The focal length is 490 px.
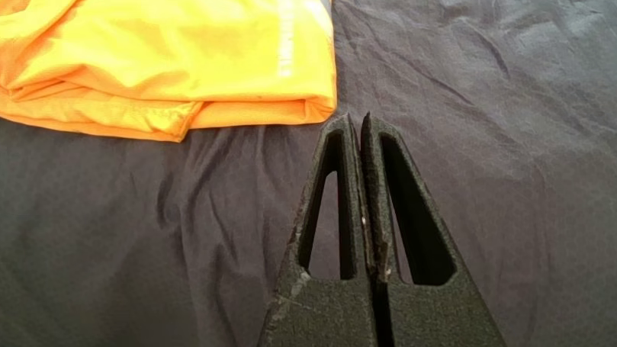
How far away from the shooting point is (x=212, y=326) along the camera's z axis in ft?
1.126

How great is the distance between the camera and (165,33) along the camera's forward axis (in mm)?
383

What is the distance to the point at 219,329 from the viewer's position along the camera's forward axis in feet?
1.133

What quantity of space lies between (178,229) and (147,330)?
85mm

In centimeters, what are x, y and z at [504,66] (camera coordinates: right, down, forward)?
(16.7, -9.1, 41.2)

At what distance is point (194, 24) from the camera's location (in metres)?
0.388

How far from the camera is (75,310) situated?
37.2 centimetres

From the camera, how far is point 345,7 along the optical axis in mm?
475

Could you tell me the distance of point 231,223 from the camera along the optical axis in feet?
1.137

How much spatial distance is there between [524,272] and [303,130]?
17.5 cm

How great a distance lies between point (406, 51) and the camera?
16.90 inches

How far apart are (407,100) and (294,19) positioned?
0.111 m

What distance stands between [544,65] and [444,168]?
0.154 meters

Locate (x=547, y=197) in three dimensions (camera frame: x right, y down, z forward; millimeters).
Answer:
(160, 16, 329)

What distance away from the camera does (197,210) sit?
1.148 ft

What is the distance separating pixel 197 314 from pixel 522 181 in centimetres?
24.2

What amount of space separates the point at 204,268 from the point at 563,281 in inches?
9.16

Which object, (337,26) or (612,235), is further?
(337,26)

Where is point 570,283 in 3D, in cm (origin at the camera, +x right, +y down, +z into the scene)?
(16.3, 6.8, 30.6)
